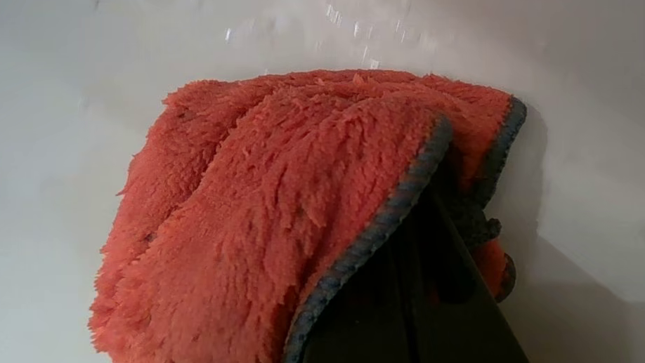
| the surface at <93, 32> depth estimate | 0.14 m |
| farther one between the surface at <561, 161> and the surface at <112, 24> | the surface at <112, 24> |
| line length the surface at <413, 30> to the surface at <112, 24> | 0.09 m |
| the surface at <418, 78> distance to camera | 0.13 m |
